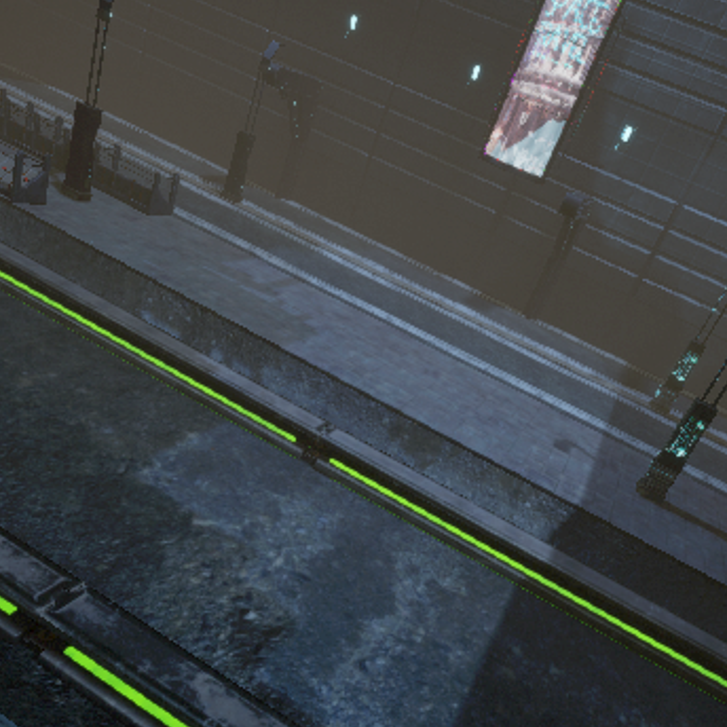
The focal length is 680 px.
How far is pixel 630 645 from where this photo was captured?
37.5ft

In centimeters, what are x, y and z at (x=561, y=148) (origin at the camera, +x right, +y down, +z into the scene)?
(755, -795, 2649)

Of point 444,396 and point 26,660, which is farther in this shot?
point 444,396

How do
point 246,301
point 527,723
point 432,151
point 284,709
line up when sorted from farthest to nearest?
point 432,151 → point 246,301 → point 527,723 → point 284,709

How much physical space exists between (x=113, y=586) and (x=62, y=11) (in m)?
33.2

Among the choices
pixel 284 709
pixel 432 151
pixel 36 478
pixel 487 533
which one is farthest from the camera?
pixel 432 151

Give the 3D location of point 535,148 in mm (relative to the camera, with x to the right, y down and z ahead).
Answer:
(6575, -7933, 26468)

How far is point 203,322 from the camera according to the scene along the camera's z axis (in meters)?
16.3

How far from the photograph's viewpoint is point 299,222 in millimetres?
27826

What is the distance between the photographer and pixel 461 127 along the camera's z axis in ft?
90.1

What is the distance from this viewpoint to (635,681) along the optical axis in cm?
1070

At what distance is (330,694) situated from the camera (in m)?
8.48

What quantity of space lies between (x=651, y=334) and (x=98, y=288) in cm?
1984

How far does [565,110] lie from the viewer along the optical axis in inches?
1023

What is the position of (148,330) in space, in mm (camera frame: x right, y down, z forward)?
(-4575, -610, 14942)

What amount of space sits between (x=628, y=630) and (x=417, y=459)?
17.5 ft

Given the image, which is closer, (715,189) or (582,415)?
(582,415)

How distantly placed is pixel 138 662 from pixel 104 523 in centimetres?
334

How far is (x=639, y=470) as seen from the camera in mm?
16492

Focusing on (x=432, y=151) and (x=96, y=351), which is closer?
(x=96, y=351)

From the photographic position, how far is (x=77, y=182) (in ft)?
65.5

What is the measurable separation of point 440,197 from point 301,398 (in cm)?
1576

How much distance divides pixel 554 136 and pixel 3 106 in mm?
18796
